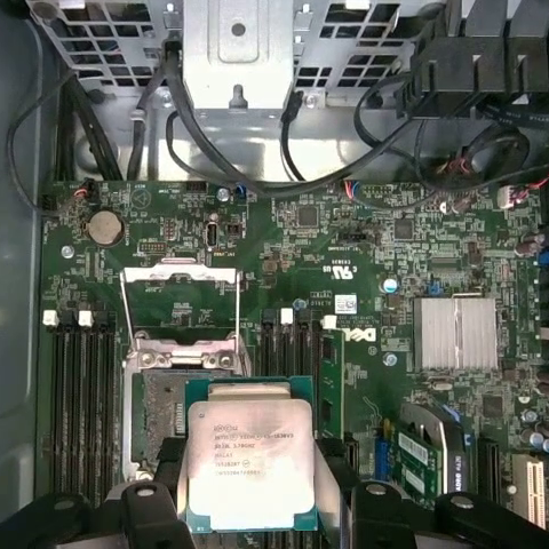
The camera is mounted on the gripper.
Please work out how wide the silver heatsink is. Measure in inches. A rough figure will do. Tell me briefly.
About 2 inches across.
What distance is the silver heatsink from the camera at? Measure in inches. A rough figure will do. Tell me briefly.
10 inches.
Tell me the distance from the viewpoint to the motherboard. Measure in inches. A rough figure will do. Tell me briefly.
11 inches, roughly.
